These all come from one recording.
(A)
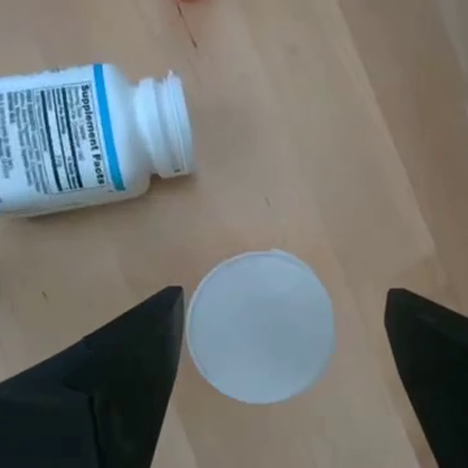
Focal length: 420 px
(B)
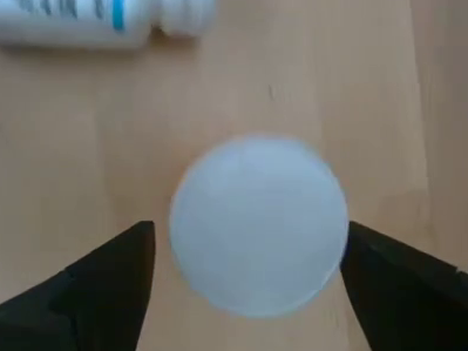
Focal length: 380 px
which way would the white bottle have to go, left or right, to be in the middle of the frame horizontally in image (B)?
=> right
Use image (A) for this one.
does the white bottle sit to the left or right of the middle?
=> left
